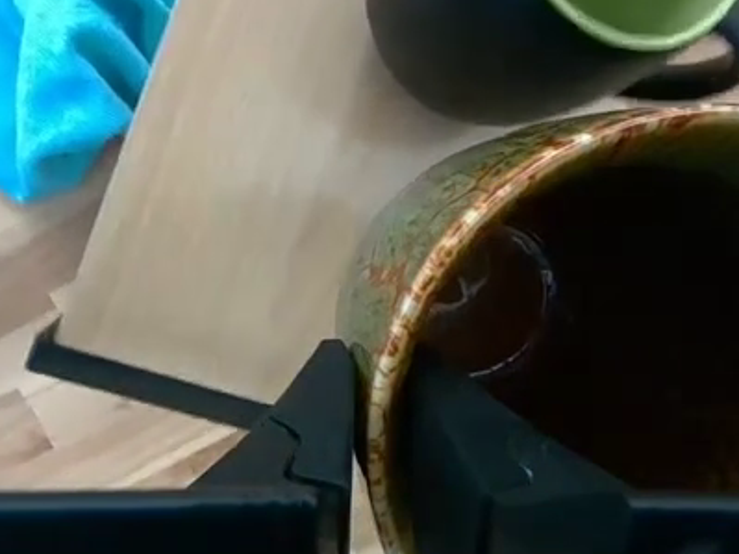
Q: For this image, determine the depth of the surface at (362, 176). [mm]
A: 260
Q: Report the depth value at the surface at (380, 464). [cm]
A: 8.2
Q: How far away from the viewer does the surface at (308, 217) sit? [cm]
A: 25.4
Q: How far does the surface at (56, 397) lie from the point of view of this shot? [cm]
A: 35.7
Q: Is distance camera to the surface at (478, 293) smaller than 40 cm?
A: Yes
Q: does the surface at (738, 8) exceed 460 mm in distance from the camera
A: No
